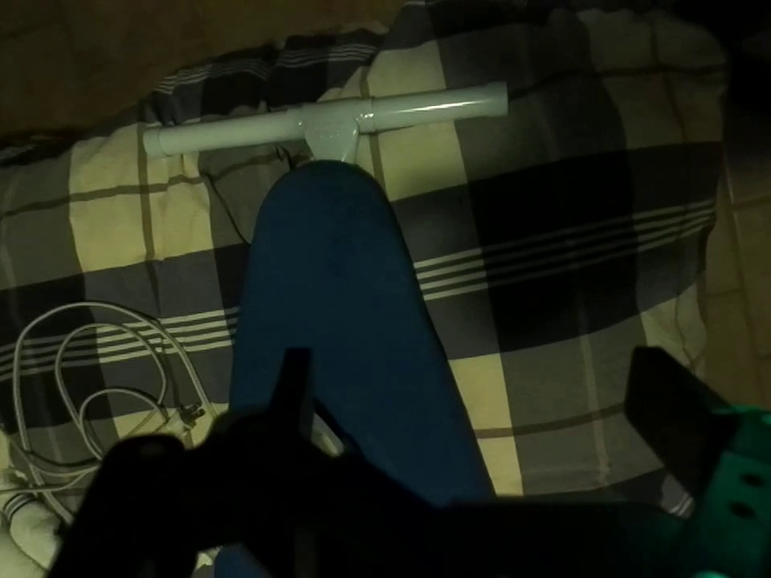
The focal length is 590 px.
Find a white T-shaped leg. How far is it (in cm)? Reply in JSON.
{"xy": [328, 124], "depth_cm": 54.2}
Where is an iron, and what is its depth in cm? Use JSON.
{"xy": [328, 435], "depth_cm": 55.9}
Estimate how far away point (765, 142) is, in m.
1.040
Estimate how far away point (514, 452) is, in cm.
55.6
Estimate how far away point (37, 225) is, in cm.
59.9
